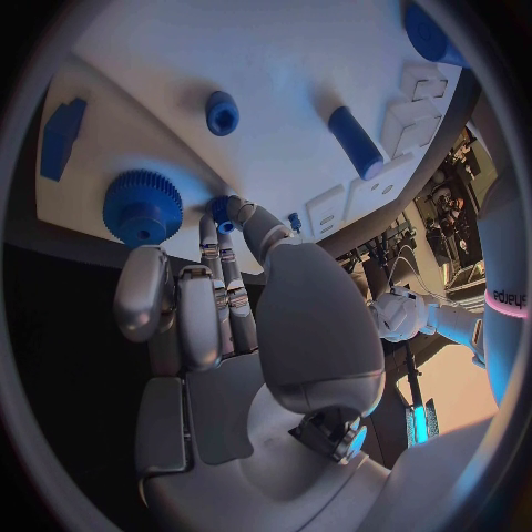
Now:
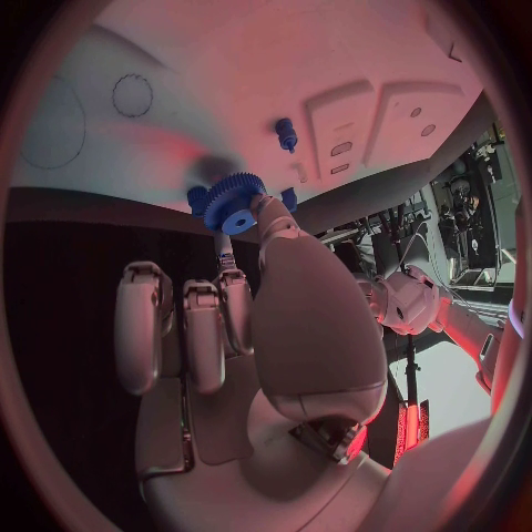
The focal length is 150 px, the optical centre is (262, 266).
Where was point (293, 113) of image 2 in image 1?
[300, 206]
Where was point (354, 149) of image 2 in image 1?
[336, 215]
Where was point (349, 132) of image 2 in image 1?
[333, 208]
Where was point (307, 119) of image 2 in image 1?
[308, 208]
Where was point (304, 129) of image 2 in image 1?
[305, 212]
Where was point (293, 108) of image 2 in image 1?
[300, 204]
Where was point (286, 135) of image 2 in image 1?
[296, 221]
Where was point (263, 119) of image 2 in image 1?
[283, 212]
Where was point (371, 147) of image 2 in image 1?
[349, 210]
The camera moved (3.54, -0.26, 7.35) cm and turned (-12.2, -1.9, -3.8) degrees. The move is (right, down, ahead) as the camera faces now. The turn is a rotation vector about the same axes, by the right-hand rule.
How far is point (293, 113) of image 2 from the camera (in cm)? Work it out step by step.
Same point in image 1: (300, 206)
Lens distortion: too large to triangulate
Estimated depth ≈ 8.6 cm
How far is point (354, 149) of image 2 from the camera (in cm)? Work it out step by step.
Same point in image 1: (336, 215)
Lens distortion: too large to triangulate
Estimated depth ≈ 12.1 cm
